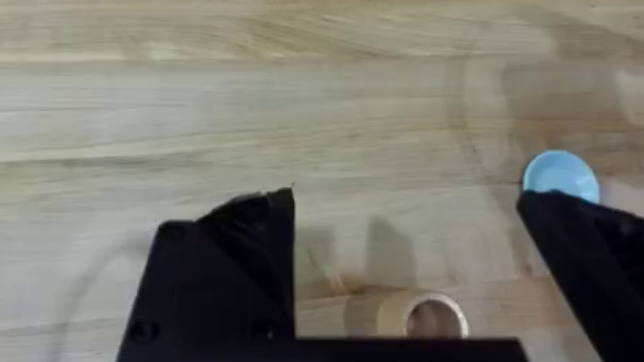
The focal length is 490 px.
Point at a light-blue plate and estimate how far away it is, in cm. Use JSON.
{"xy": [557, 171], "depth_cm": 48.8}
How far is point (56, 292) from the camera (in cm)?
40.6
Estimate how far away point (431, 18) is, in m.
0.517
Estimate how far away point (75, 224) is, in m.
0.420
